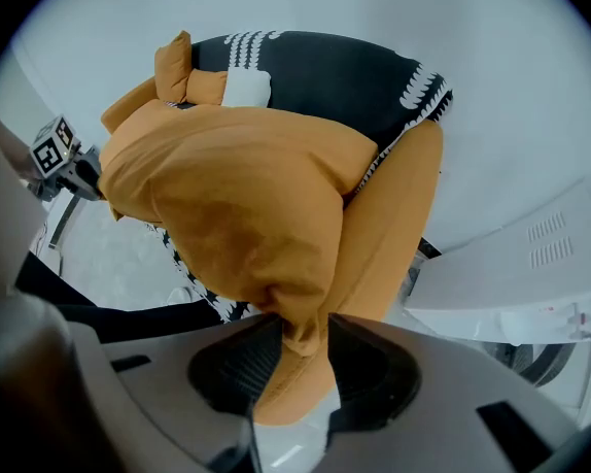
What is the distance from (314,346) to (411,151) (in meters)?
0.322

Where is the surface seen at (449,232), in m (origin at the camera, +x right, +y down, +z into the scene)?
(0.649, -0.017, 0.484)

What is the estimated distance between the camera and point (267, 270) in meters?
0.102

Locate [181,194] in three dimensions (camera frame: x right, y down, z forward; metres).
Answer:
(-0.105, -0.038, 0.123)

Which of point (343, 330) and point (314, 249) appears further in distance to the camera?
point (314, 249)

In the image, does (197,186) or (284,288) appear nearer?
(284,288)

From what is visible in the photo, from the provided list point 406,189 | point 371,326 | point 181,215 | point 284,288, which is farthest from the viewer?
point 406,189

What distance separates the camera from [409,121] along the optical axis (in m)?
0.257

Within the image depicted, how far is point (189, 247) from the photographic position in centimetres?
12.7

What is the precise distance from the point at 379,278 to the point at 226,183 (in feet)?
0.533

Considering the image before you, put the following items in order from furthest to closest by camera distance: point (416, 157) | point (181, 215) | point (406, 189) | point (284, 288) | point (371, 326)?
point (416, 157) > point (406, 189) > point (181, 215) > point (284, 288) > point (371, 326)

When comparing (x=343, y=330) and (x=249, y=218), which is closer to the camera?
(x=343, y=330)

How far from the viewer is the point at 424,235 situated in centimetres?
60.1

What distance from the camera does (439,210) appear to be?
0.463 metres

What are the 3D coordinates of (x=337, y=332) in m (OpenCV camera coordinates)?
(0.025, 0.059, 0.085)

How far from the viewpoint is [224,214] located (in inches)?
4.84

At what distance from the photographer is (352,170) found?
18.7cm

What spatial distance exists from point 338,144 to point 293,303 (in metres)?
0.190

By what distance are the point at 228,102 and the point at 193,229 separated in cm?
62.3

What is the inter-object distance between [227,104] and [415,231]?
708mm

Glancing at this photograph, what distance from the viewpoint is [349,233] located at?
0.496 ft

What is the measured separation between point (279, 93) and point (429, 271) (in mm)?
948

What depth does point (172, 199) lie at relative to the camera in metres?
0.124
